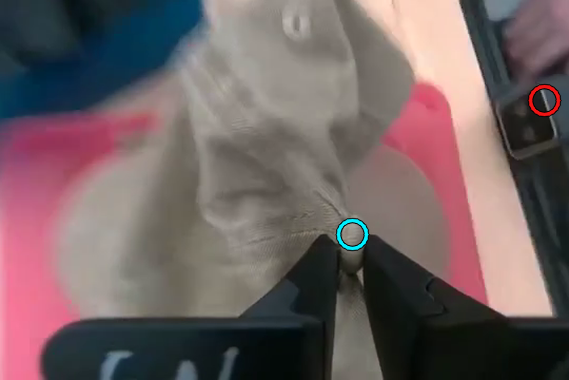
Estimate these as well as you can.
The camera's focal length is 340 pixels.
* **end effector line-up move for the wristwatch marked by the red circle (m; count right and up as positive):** (+0.136, +0.037)
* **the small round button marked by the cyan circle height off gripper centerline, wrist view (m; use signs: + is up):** +0.011
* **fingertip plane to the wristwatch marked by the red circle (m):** 0.131
